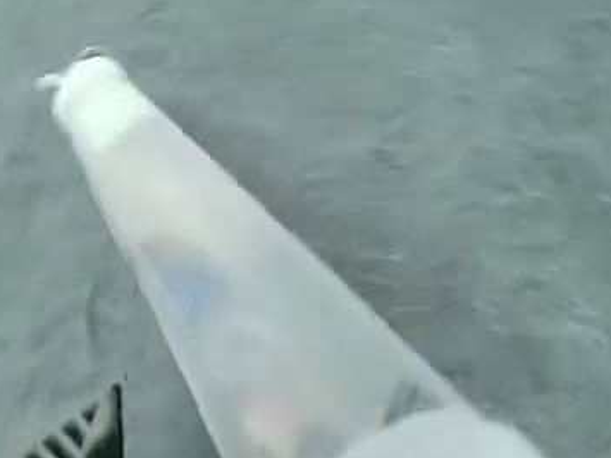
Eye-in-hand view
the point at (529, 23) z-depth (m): 0.372
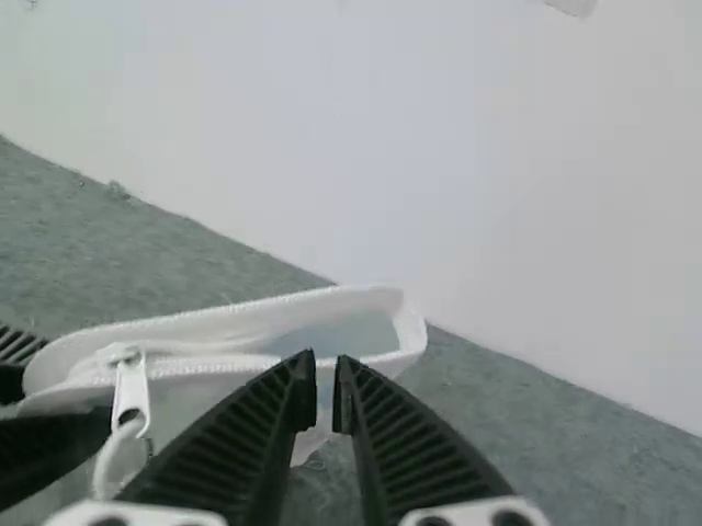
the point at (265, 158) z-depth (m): 0.529
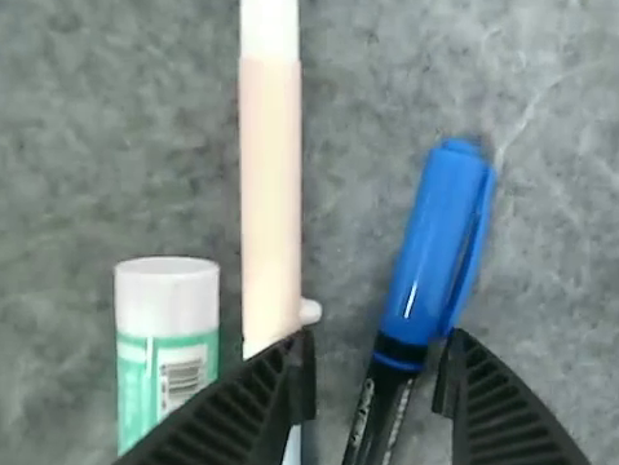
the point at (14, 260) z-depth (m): 0.131
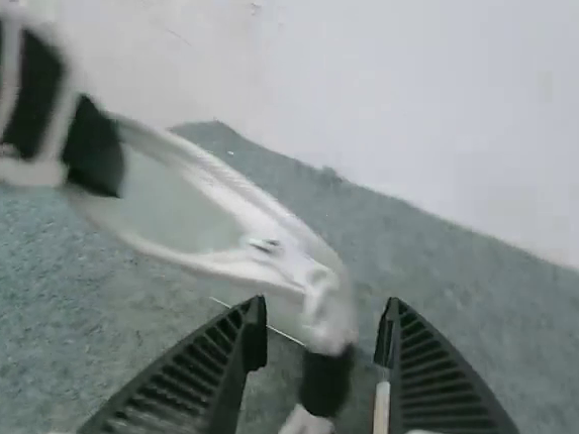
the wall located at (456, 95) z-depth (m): 0.493
